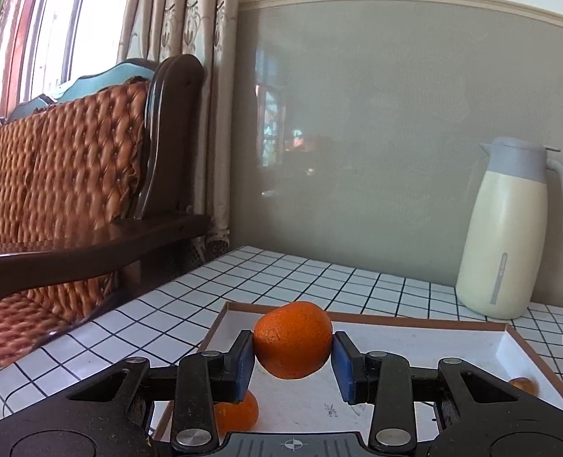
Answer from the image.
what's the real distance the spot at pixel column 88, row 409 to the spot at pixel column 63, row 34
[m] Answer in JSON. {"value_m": 1.746}
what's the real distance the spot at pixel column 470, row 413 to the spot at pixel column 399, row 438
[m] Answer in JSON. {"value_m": 0.020}
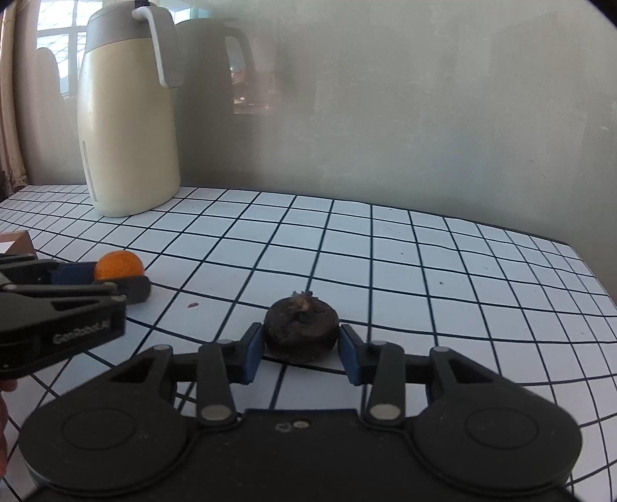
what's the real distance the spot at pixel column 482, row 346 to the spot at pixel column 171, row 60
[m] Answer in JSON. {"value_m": 0.372}
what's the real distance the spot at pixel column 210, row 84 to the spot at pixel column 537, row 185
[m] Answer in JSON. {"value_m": 0.482}
